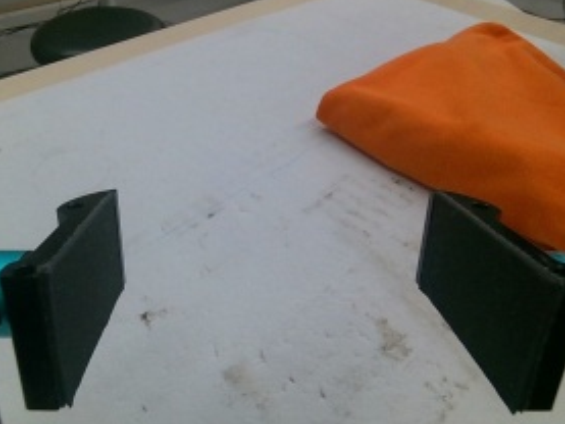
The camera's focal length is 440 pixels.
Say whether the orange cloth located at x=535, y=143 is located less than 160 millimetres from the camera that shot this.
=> No
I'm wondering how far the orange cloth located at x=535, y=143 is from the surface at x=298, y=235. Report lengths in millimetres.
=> 139 millimetres
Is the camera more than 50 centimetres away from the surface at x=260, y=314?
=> No
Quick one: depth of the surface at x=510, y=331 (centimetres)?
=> 8.3 centimetres.
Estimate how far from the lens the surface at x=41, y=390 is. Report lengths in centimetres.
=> The camera is 7.2 centimetres from the surface at x=41, y=390.
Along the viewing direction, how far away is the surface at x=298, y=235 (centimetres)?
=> Depth: 25.7 centimetres.
